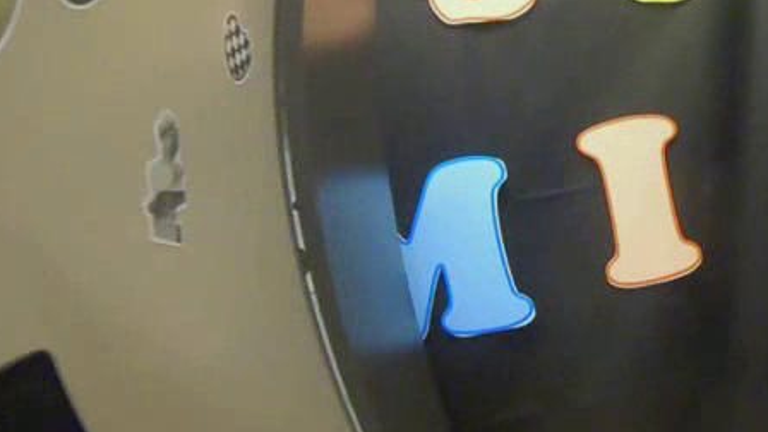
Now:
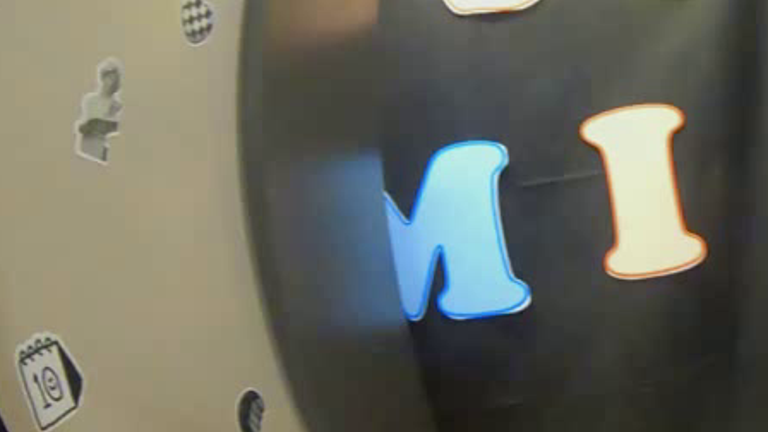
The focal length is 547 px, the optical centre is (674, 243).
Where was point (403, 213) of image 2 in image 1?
[403, 231]
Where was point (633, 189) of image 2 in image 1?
[630, 200]
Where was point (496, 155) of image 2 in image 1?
[494, 169]
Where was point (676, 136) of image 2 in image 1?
[669, 147]
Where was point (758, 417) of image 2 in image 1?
[754, 413]
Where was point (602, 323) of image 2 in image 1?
[604, 331]
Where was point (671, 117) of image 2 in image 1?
[664, 128]
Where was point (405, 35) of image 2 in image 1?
[395, 45]
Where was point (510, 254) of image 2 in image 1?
[512, 269]
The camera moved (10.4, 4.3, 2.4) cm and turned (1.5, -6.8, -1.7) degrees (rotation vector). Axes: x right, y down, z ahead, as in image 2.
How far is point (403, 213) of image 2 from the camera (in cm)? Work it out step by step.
Match in image 1: (403, 231)
Lens distortion: too large to triangulate
Estimated depth ~ 78.6 cm
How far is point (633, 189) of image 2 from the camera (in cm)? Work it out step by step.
Match in image 1: (630, 200)
Lens distortion: too large to triangulate
Estimated depth ~ 89.0 cm
